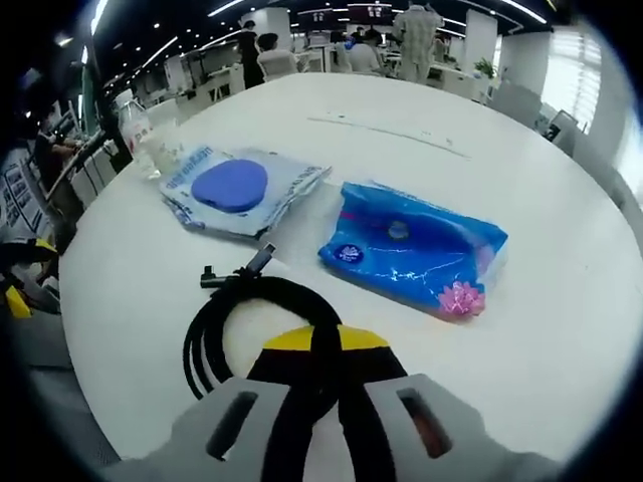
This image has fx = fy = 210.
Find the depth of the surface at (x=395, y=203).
The depth is 14.6 centimetres.
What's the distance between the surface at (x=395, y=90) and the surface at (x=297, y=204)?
Best guess: 57.6 centimetres.
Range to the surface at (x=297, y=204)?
It's about 20.5 centimetres away.
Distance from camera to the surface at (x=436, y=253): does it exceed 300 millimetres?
Nope
